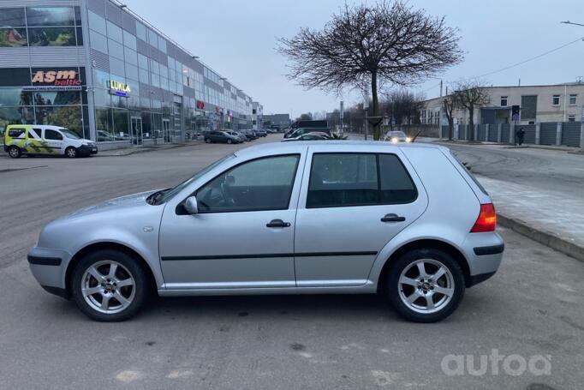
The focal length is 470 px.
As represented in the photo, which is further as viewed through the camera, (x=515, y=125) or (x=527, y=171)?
(x=515, y=125)

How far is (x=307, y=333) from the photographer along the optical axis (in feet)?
13.1

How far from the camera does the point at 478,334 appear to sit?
400cm

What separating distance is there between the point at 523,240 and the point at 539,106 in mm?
68022

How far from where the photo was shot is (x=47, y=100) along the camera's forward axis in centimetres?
3325

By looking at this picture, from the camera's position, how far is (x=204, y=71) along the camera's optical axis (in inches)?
2817

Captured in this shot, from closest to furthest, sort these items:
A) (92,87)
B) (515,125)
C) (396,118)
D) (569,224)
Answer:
(569,224), (92,87), (515,125), (396,118)

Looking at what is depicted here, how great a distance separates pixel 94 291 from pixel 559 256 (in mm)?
5776

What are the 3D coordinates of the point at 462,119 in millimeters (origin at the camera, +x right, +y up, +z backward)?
(25101, 11072, -68688)

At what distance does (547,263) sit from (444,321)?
8.47 ft

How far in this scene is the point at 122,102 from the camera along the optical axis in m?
38.5

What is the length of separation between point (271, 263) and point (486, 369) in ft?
6.17

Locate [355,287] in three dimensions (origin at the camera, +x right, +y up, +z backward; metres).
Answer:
(0.58, -0.84, -4.22)

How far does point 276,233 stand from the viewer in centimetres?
406

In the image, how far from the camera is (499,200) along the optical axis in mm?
10203

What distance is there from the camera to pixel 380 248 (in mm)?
4121

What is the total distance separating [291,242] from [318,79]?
12.3 meters

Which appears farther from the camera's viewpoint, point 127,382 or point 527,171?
point 527,171

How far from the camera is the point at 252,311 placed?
4.50 meters

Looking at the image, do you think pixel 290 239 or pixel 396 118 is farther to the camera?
pixel 396 118

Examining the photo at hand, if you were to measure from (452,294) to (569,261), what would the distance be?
2.91 meters

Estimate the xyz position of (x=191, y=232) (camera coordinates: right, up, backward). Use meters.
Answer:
(-0.88, -0.33, -4.08)

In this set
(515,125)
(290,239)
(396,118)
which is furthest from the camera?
(396,118)
